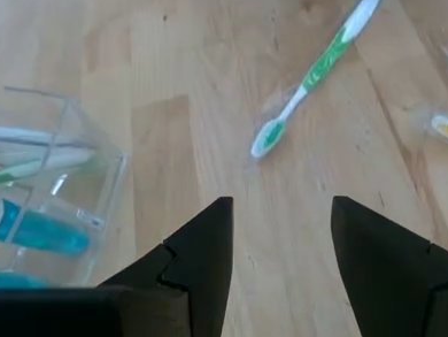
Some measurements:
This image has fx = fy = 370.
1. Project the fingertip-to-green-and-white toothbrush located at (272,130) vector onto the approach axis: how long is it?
~147 mm
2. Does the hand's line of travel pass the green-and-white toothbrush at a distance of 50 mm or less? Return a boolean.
True
